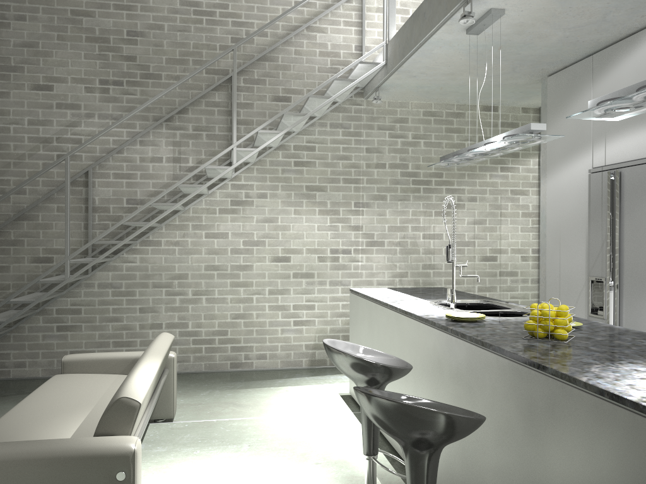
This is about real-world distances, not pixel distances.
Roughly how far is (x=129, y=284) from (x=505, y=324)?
4131 millimetres

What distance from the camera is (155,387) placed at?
378cm

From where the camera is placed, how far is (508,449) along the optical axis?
226 centimetres

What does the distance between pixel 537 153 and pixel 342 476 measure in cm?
475

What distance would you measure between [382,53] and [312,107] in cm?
86

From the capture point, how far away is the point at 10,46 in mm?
5618

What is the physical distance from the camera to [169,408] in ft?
14.2

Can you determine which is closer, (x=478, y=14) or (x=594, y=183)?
(x=478, y=14)

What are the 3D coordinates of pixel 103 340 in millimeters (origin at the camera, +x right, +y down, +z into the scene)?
(-2268, 1022, 5789)

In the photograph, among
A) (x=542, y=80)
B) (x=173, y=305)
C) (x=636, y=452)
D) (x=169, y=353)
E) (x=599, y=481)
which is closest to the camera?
(x=636, y=452)

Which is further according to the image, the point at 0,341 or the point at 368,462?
the point at 0,341

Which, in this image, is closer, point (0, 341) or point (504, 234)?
point (0, 341)

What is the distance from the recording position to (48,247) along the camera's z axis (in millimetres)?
5691

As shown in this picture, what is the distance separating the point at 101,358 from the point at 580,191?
4.17 m

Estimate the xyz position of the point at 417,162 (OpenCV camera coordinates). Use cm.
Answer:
(108, -90, 637)

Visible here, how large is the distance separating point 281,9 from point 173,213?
8.22 feet

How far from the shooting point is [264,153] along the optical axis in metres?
6.00

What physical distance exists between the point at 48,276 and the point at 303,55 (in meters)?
3.55

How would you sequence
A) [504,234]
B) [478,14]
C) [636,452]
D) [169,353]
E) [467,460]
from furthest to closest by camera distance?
[504,234]
[169,353]
[478,14]
[467,460]
[636,452]

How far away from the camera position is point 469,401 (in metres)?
2.62

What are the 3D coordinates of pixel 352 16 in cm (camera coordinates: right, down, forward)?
(33, -251, 623)

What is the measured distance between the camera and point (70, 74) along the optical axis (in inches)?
225

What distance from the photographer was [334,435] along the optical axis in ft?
13.4
